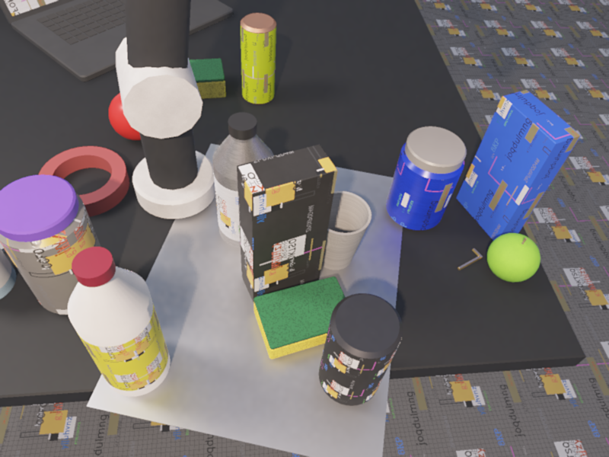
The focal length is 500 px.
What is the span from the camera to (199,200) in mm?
657

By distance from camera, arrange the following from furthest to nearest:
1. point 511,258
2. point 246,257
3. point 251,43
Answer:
point 251,43, point 511,258, point 246,257

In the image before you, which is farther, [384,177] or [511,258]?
[384,177]

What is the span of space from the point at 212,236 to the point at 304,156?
0.727 ft

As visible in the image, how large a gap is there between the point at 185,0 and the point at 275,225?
0.758ft

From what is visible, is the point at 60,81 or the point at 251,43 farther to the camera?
the point at 60,81

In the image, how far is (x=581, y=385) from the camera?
5.073 ft

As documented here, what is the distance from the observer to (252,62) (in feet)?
2.519

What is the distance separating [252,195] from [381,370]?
20.0cm

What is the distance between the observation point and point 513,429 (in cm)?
144.4

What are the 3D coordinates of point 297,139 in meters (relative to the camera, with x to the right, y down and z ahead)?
(-0.011, -0.138, 0.785)

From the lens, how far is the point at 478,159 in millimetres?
661

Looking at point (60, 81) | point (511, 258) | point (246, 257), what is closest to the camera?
point (246, 257)

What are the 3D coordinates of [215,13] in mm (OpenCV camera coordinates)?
(-175, -421, 984)

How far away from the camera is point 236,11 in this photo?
1017 mm

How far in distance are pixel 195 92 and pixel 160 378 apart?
0.302 metres

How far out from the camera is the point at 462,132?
0.826 metres

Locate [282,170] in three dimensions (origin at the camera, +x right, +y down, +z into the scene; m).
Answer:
(-0.021, -0.054, 0.469)

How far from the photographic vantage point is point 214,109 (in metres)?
0.817

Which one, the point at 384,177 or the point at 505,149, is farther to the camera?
the point at 384,177

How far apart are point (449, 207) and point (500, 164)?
0.109 m

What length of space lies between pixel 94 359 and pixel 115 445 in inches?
41.04

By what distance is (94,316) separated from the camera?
40.5 cm
